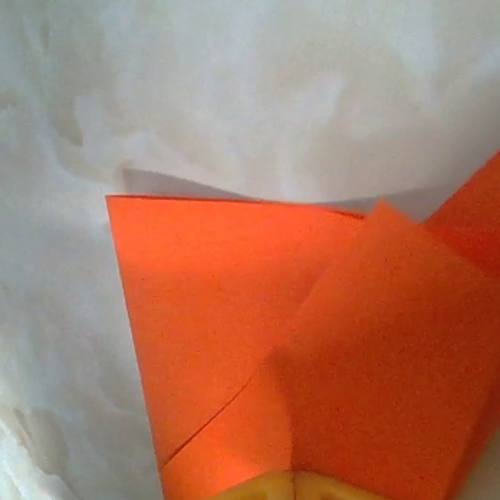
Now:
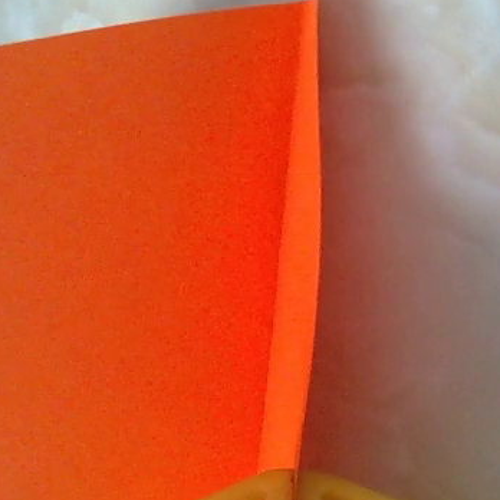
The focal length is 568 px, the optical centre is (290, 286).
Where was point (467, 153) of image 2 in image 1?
[60, 153]
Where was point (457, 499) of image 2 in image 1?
[121, 387]
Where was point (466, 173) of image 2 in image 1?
[63, 167]
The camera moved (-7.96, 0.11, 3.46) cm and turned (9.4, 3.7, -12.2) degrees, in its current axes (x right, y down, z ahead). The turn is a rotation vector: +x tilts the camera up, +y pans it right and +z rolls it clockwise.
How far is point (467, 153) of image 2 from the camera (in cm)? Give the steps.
Same point in image 1: (60, 153)
Lens distortion: small
Without the rotation = (60, 153) rotated by (-9.4, -3.7, 12.2) degrees = (48, 197)
Parallax in x = 48 − 467 = -419 px
Pixels from centre = 48 − 290 = -242 px
Depth = (focal length × move right − pixels from centre × move ahead) / parallax = (568 × (-7.96) − (-242) × 3.46) / (-419) = (-4521.28 − (-837.32)) / (-419) = -3683.96 / (-419) = 8.8 cm
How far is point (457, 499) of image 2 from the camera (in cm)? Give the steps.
Same point in image 1: (121, 387)
Lens distortion: small
Without the rotation = (121, 387) rotated by (-9.4, -3.7, 12.2) degrees = (44, 444)
Parallax in x = 44 − 457 = -413 px
Pixels from centre = 44 − 290 = -246 px
Depth = (focal length × move right − pixels from centre × move ahead) / parallax = (568 × (-7.96) − (-246) × 3.46) / (-413) = (-4521.28 − (-851.16)) / (-413) = -3670.12 / (-413) = 8.9 cm
